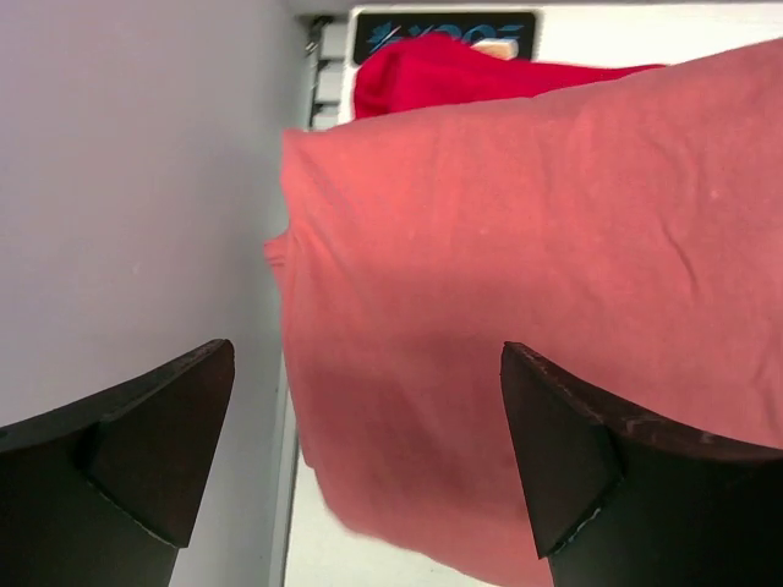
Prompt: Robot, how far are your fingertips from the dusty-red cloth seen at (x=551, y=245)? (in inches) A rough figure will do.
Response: 4 inches

